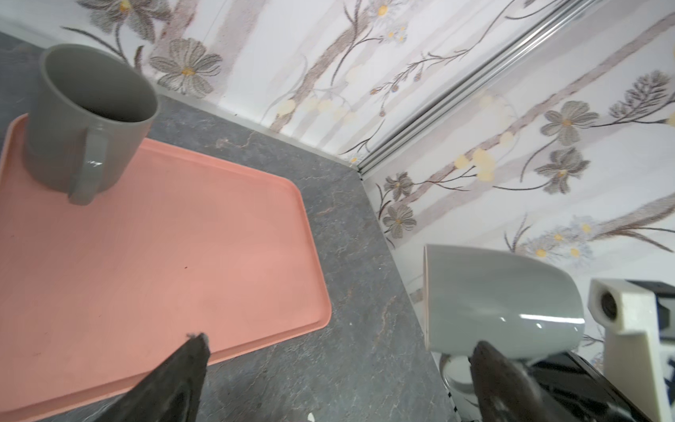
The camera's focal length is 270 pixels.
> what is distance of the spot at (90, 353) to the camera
23.3 cm from the camera.
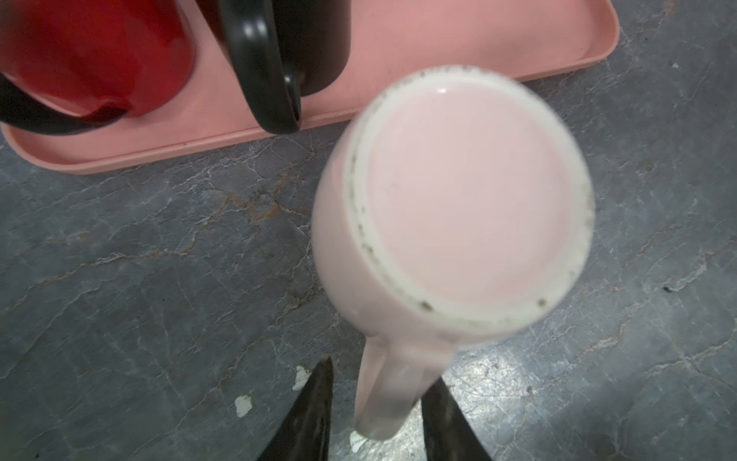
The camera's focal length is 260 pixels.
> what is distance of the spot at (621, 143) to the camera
18.5 cm from the camera.
